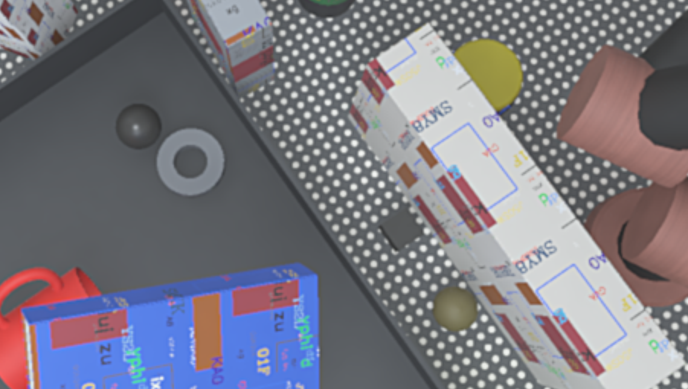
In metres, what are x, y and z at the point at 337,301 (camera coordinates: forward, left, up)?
(0.828, 0.006, -0.097)

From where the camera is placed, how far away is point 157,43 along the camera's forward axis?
33.28 inches

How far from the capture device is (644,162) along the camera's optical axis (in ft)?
2.231

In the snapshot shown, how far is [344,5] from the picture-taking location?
83.7cm

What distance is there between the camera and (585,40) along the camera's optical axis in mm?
877

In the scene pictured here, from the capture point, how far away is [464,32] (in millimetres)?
870

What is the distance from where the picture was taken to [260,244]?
2.721 feet

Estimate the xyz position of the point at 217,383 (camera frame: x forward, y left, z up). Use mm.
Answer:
(684, 97, -144)

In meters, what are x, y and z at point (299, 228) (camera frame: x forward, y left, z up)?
(0.834, 0.041, -0.031)

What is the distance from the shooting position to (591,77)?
27.33 inches

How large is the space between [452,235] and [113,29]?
0.358 metres

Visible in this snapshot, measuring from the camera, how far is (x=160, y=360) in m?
0.656

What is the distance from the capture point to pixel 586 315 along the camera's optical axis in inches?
25.59
